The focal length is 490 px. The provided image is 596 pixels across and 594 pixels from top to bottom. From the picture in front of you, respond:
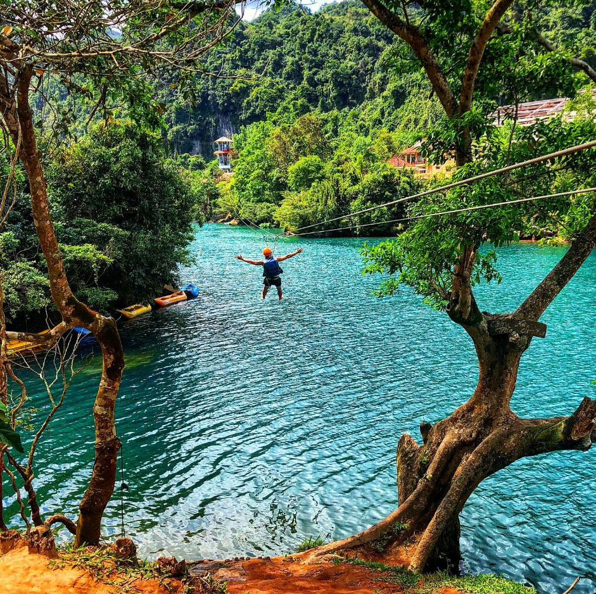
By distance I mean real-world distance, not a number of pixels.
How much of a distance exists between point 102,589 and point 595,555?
27.8ft

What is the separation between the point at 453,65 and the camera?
26.1 ft

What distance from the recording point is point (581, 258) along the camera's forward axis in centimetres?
793

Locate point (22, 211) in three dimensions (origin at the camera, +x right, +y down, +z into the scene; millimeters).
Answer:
(-11812, -3652, 20812)

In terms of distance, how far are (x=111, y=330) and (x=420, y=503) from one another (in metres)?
5.72

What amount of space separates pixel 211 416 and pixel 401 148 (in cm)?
6118

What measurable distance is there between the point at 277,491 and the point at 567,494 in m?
6.37

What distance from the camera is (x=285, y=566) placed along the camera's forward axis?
306 inches

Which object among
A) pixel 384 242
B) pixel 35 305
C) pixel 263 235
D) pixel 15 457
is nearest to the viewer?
pixel 384 242

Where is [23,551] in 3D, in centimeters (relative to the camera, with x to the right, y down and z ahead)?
(-275, 255, 485)

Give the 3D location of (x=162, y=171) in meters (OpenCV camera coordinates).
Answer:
(-6.96, -6.45, 24.92)

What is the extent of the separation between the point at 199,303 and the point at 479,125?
24.8 m

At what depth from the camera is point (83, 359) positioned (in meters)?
20.2

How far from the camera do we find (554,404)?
48.5 feet

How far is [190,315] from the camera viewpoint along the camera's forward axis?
89.0 feet

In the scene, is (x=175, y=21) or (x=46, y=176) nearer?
(x=175, y=21)

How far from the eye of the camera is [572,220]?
8625 millimetres

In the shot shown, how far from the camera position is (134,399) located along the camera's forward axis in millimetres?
16469

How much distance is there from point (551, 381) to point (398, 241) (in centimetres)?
1156

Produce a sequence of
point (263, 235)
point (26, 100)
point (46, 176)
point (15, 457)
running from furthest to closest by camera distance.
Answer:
point (263, 235) → point (46, 176) → point (15, 457) → point (26, 100)

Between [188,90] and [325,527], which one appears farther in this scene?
[325,527]

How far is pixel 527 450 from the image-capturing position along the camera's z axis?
7.69 meters

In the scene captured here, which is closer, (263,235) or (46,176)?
(46,176)
